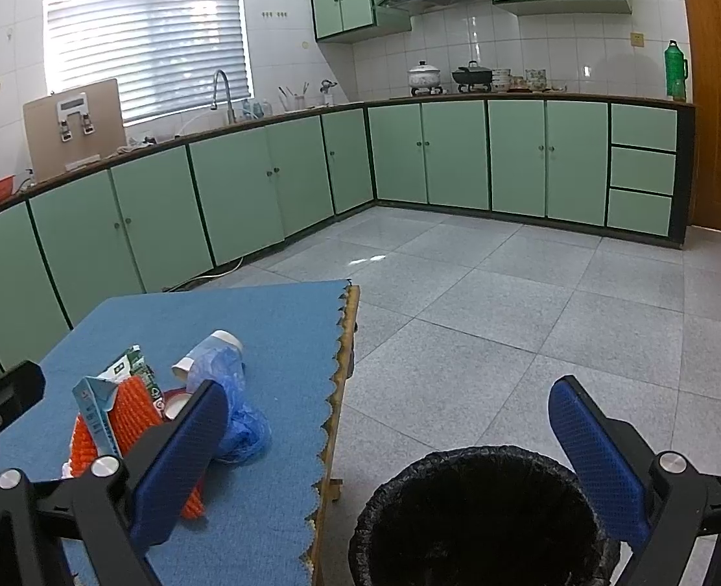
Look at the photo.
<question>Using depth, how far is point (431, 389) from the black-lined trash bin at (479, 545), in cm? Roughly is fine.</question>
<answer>It's about 57 centimetres.</answer>
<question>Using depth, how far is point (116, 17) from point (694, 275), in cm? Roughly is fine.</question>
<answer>It's about 344 centimetres.</answer>
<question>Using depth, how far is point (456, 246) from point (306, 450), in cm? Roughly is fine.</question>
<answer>It's about 184 centimetres.</answer>
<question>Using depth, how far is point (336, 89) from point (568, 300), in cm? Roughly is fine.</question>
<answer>It's about 258 centimetres.</answer>
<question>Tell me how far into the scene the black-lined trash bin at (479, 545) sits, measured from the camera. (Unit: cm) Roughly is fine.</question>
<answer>58 centimetres, roughly.</answer>
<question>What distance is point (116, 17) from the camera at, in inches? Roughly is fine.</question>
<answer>That's 64 inches.</answer>
